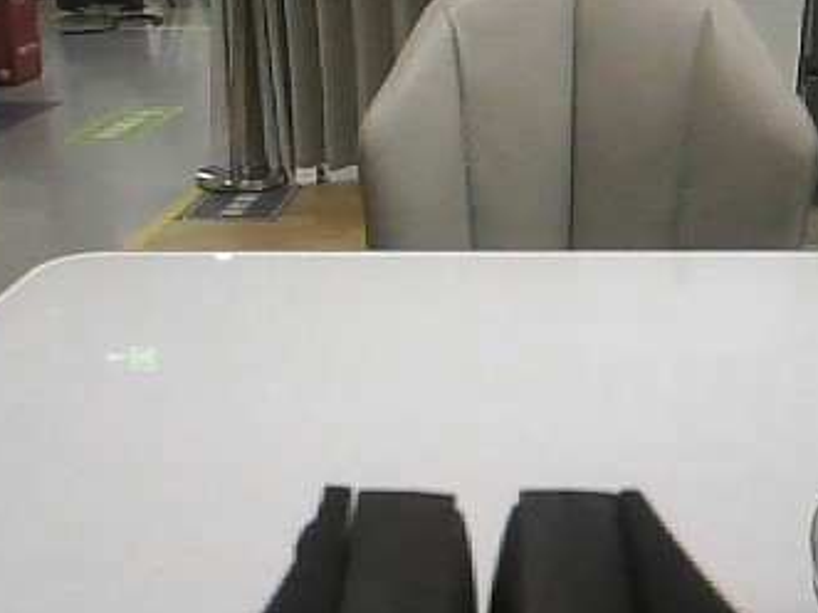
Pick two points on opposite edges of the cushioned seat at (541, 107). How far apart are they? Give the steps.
Real size ≈ 44.2 cm
Opposite edges: (371, 107), (801, 107)
Size in the image = 801 - 371 = 430 px
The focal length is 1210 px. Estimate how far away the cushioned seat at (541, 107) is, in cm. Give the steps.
Depth = focal length · real size / size in the image = 1210 · 44.2 / 430 = 124.4 cm
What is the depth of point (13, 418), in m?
0.642
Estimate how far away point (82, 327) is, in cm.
77.5
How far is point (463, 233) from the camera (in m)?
1.319
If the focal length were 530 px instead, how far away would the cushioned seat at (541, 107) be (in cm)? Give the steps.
Depth = focal length · real size / size in the image = 530 · 44.2 / 430 = 54.5 cm
